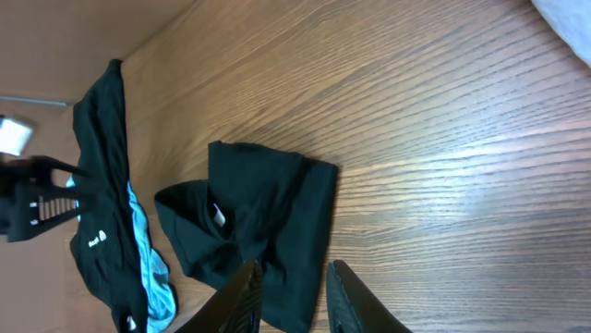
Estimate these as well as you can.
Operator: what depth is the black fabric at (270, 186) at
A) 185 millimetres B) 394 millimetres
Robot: B)
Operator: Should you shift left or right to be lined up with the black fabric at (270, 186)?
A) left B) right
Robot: A)
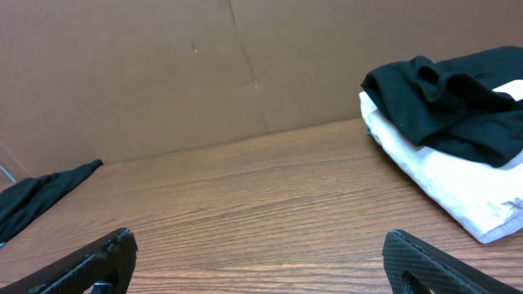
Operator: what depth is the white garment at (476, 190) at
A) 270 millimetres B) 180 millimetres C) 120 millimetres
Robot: A)
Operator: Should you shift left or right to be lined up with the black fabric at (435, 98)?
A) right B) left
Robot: A)
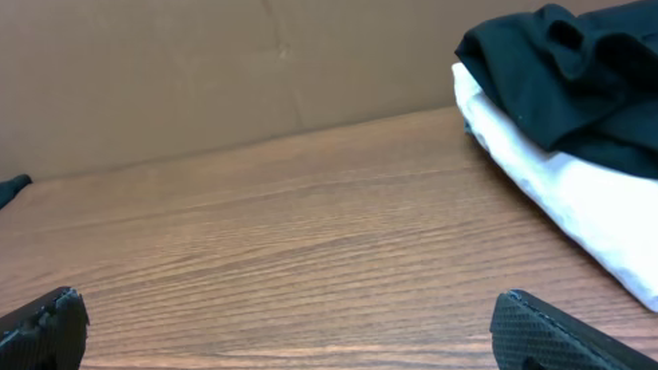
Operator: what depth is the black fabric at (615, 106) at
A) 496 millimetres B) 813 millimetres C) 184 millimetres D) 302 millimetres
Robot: D)
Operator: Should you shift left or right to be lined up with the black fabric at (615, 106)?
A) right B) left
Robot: A)
